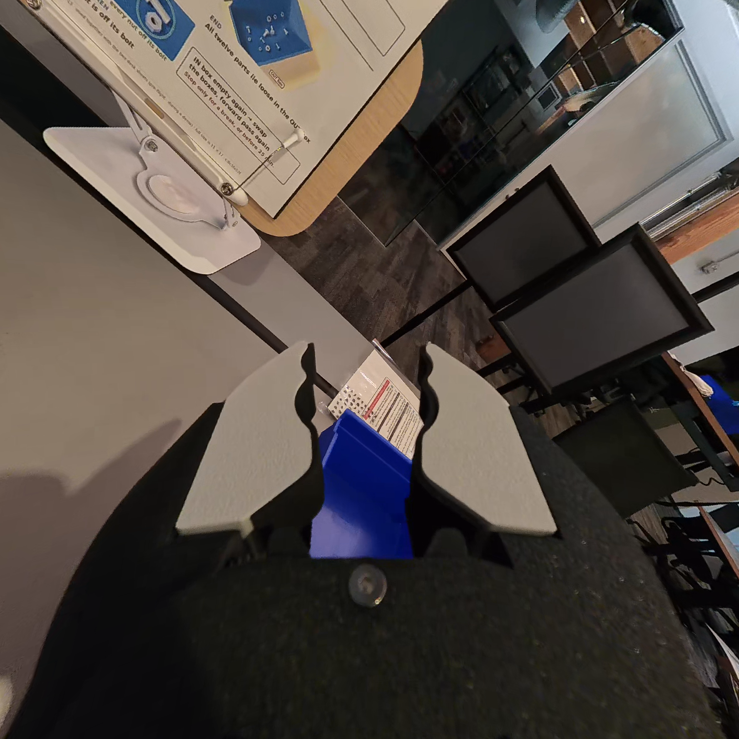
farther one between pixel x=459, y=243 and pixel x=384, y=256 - pixel x=384, y=256
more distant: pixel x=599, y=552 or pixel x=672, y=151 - pixel x=672, y=151
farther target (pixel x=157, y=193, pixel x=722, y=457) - pixel x=722, y=457
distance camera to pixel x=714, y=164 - 278 cm
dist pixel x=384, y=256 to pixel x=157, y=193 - 239 cm
